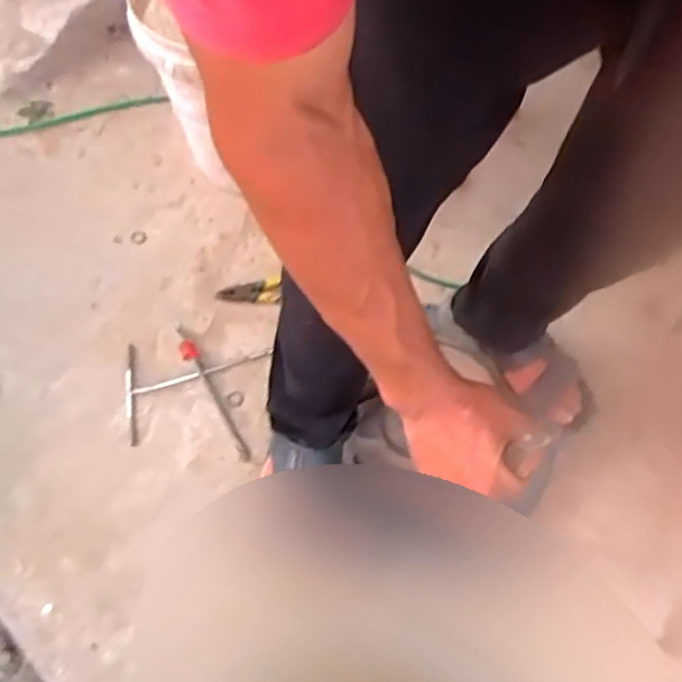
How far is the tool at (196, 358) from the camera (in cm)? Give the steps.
Opposite edges: (177, 327), (245, 461)
True span across the view ≈ 24.9 cm
Apparent span = √((245 − 177)² + (461 − 327)²) = 150 px
Focal length ≈ 660 px
Distance from the camera = focal length × true span / apparent span = 660 × 24.9 / 150 = 109.6 cm
